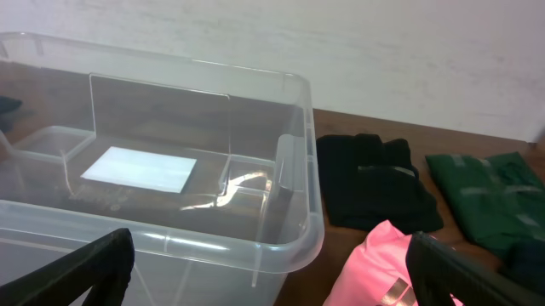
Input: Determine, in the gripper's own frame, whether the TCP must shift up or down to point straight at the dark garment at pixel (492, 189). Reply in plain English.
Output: For pointing at the dark garment at pixel (492, 189), the required vertical shift in gripper coordinates is down.
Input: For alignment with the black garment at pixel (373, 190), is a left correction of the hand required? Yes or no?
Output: No
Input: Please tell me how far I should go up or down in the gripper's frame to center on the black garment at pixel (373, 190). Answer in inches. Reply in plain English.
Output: In the gripper frame, the vertical correction needed to align with the black garment at pixel (373, 190) is 4.3 inches down.
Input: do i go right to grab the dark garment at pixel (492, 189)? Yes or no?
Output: Yes
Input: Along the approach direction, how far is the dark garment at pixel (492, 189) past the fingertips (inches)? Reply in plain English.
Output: The fingertips would draw even with the dark garment at pixel (492, 189) after a forward move of 9.5 inches.
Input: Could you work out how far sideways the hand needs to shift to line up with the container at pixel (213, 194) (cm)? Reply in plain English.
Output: To line the gripper up with the container at pixel (213, 194), it needs to move 7.1 centimetres left.
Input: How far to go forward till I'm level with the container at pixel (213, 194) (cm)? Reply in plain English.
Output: Counting only the direction the gripper points, the container at pixel (213, 194) is ahead of the jaw tips by 21.3 centimetres.
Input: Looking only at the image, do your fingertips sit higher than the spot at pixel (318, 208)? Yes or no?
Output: No.
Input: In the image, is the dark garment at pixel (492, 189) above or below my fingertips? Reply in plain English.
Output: The dark garment at pixel (492, 189) appears above the fingertips in the image.
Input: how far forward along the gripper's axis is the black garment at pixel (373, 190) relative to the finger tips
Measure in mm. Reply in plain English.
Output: In the gripper's forward direction, the gap from the tips to the black garment at pixel (373, 190) measures 211 millimetres.
